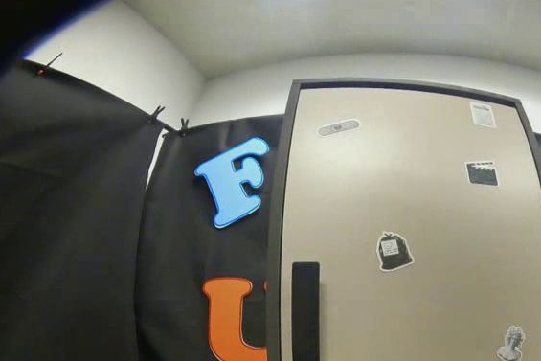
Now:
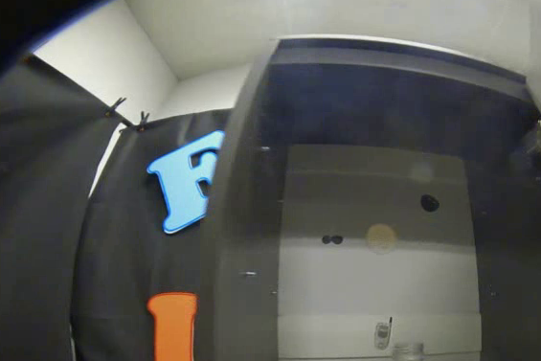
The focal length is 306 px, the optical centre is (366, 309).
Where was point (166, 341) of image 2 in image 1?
[219, 318]
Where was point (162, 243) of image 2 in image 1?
[213, 236]
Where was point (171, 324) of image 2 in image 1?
[224, 304]
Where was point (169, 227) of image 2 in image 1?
[219, 222]
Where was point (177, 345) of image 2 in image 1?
[230, 321]
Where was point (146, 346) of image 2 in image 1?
[201, 323]
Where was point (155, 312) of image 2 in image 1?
[209, 294]
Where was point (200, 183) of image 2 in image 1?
[244, 184]
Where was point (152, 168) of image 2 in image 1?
[199, 170]
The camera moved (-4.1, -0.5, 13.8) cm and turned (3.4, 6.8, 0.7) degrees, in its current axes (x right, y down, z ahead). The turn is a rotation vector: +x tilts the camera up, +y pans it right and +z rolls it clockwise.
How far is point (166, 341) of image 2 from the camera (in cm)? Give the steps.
Match in image 1: (219, 318)
Lens distortion: too large to triangulate
Depth ≈ 56.4 cm
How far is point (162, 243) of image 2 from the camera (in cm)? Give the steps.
Match in image 1: (213, 236)
Lens distortion: too large to triangulate
Depth ≈ 60.9 cm
